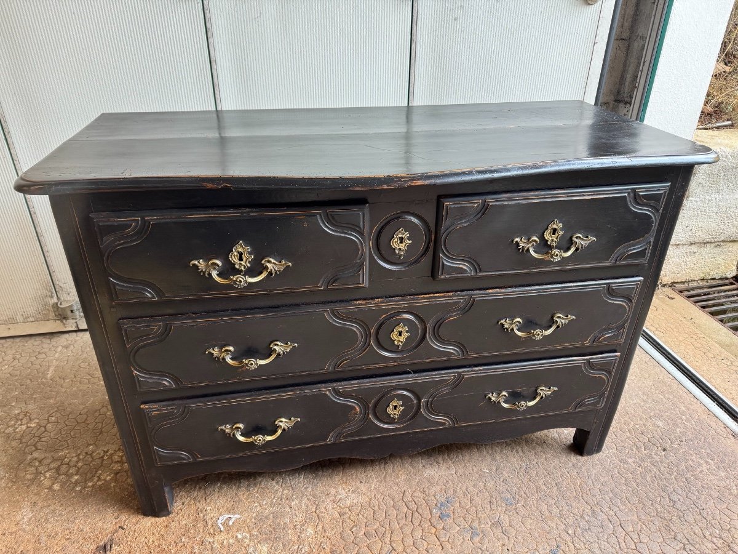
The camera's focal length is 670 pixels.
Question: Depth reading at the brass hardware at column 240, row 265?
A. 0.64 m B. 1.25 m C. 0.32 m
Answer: B

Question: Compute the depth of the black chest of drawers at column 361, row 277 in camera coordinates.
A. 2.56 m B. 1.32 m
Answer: B

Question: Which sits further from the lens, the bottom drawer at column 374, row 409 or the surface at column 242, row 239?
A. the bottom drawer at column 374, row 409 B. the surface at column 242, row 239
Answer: A

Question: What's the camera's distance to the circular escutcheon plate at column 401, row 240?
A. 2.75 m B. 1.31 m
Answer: B

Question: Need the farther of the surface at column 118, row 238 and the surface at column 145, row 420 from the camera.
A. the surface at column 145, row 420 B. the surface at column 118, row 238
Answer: A

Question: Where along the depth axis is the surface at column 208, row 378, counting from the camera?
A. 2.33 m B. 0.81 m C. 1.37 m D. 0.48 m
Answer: C

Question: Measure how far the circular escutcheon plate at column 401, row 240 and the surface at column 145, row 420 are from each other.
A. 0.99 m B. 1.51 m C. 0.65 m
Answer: C

